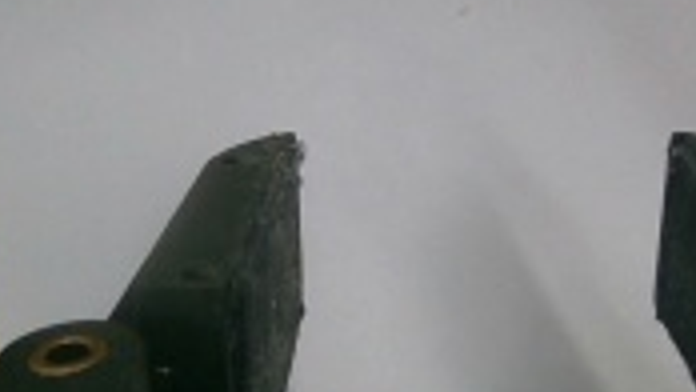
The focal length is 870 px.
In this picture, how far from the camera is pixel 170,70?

19.4 centimetres

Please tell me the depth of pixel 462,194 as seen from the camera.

16.2 centimetres

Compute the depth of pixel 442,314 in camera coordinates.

15.2 centimetres

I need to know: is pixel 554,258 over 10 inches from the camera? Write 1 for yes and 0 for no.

0

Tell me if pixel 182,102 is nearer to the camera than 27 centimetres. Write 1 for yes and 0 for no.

1

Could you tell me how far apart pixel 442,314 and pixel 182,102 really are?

7.5 centimetres

